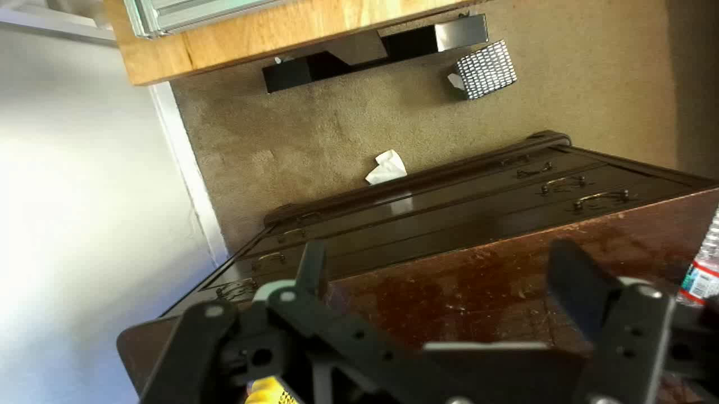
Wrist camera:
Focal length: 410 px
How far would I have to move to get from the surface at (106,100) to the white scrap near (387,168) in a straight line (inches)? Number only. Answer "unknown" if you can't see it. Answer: 31.0
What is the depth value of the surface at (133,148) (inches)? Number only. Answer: 44.4
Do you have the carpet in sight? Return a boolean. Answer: true
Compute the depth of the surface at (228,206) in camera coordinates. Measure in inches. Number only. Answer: 54.9
